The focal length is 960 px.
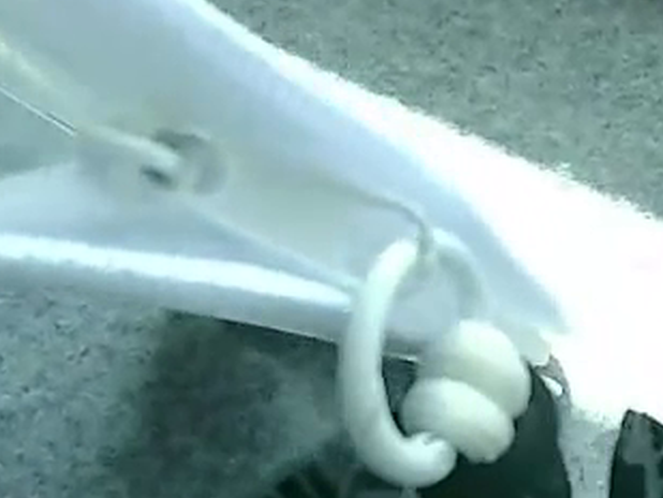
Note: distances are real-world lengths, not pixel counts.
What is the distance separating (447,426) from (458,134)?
0.222 m

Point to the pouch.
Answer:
(89,153)

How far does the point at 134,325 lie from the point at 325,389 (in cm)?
6.3

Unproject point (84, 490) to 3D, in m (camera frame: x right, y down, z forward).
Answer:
(-0.065, 0.065, 0.271)

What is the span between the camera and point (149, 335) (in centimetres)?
29.7

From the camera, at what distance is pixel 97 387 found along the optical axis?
289mm

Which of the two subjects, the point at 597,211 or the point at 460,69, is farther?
the point at 460,69

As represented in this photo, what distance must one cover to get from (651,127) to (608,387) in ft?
0.332

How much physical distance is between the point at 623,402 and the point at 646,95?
120 millimetres

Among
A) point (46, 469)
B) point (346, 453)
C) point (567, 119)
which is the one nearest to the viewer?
point (346, 453)

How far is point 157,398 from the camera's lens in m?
0.285

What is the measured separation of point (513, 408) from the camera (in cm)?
11.9

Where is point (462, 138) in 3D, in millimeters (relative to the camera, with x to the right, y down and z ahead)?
(44, -38, 326)

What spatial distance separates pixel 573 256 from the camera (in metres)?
0.291

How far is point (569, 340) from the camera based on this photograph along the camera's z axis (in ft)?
0.898

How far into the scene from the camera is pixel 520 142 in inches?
12.64

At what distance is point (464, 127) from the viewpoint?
0.328 m

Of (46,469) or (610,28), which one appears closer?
(46,469)
